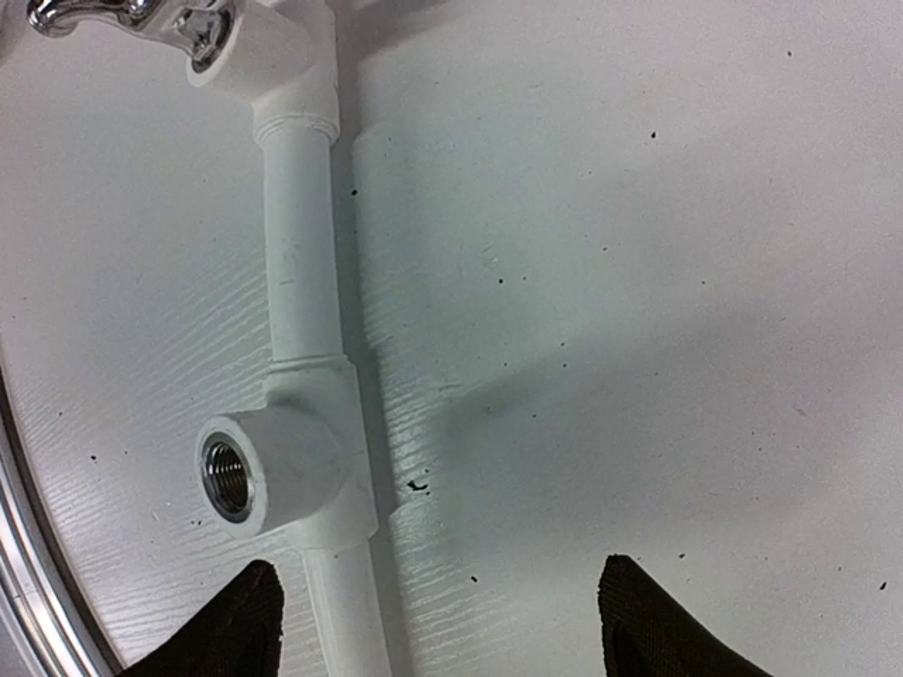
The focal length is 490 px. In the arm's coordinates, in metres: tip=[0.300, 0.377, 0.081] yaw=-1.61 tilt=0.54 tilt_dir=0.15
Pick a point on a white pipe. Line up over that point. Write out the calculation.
White pipe: at (340, 577)
Spot straight below the gripper: (471, 491)
Gap right in the image ≈ -0.044 m
Gap up in the image ≈ -0.028 m
Image right, in the arm's axes = (cos(yaw), sin(yaw)) = (cos(-1.61), sin(-1.61)) = (-0.039, -0.999)
Image up, in the arm's axes = (-sin(yaw), cos(yaw)) = (0.999, -0.039)
Move = gap right × image right + gap up × image up = -0.044 × (-0.039, -0.999) + (-0.028) × (0.999, -0.039) = (-0.026, 0.045) m
Target = tip + move = (0.300, 0.377) + (-0.026, 0.045) = (0.274, 0.422) m
Length of the move = √((-0.026)² + 0.045²) = 0.052 m
Already lined up (within 0.02 m)? 0.052 ≥ 0.02, so no
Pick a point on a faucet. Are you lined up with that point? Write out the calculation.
Faucet: at (195, 27)
Spot straight below the gripper: (471, 491)
Gap right in the image ≈ -0.087 m
Gap up in the image ≈ 0.161 m
Image right, in the arm's axes = (cos(yaw), sin(yaw)) = (cos(-1.61), sin(-1.61)) = (-0.039, -0.999)
Image up, in the arm's axes = (-sin(yaw), cos(yaw)) = (0.999, -0.039)
Move = gap right × image right + gap up × image up = -0.087 × (-0.039, -0.999) + 0.161 × (0.999, -0.039) = (0.164, 0.081) m
Target = tip + move = (0.300, 0.377) + (0.164, 0.081) = (0.464, 0.458) m
Length of the move = √(0.164² + 0.081²) = 0.183 m
Lined up (within 0.02 m)? 0.183 ≥ 0.02, so no
